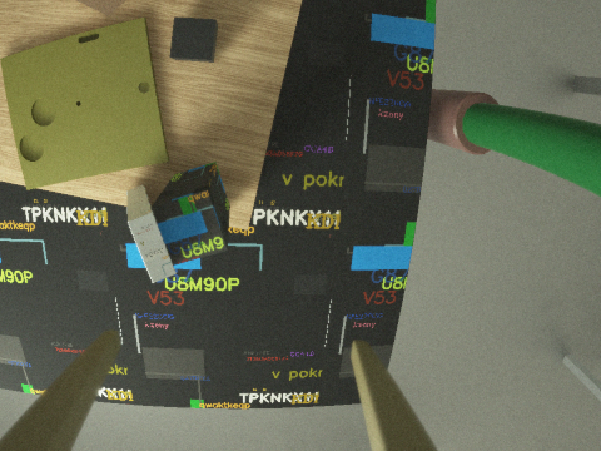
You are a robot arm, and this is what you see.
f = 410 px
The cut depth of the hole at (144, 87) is 0.004 meters.
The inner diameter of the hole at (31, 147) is 0.040 meters.
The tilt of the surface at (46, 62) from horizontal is 0 degrees.
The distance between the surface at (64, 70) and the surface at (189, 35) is 0.178 meters.
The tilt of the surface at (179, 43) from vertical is 90 degrees.
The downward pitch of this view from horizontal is 69 degrees.
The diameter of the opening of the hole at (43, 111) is 0.039 meters.
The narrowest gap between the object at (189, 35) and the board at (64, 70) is 0.030 meters.
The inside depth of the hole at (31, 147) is 0.007 meters.
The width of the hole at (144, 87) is 0.015 meters.
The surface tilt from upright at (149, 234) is 74 degrees.
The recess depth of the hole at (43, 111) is 0.006 meters.
